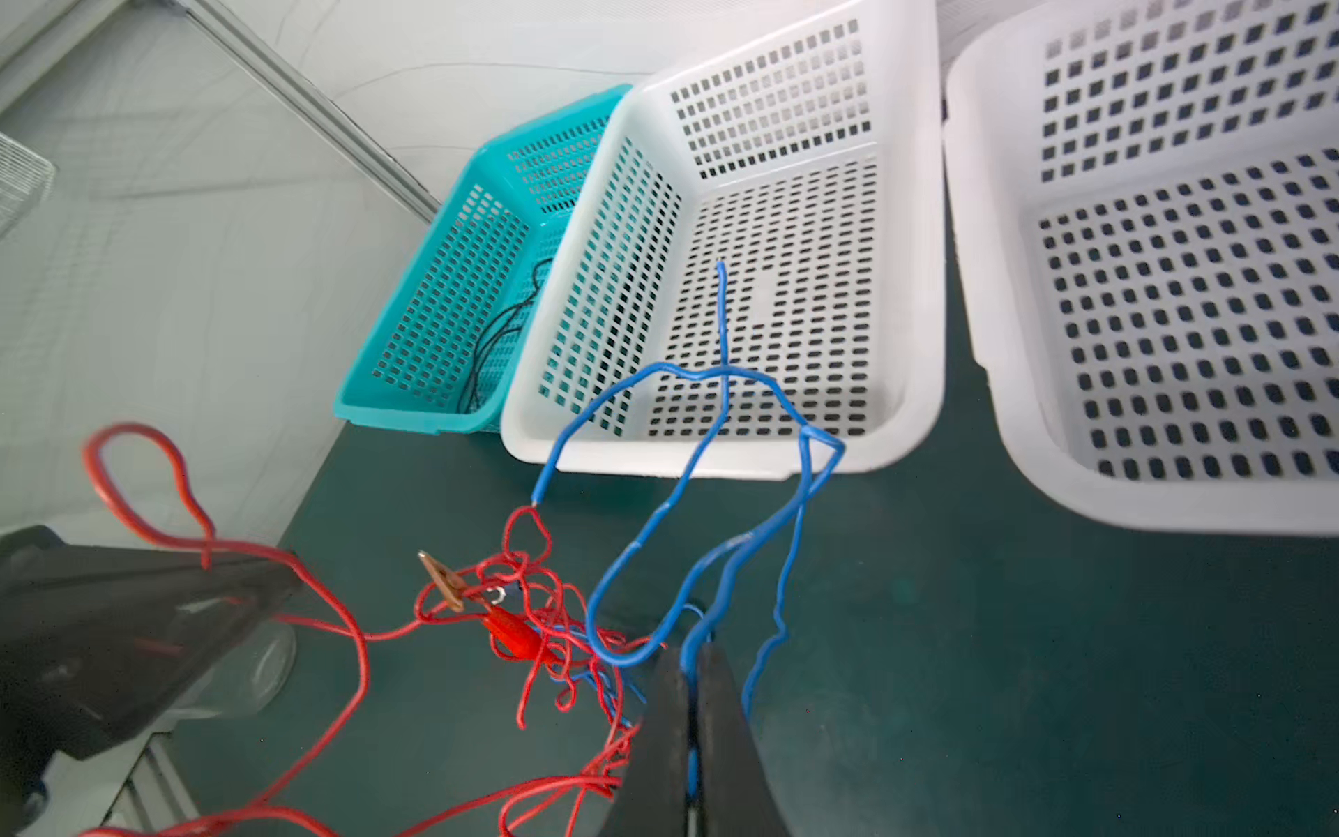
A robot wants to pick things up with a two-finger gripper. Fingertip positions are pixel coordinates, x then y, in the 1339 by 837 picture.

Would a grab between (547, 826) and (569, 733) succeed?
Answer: Yes

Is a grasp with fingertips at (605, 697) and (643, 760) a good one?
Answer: No

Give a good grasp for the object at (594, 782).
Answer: [[568, 806], [633, 674]]

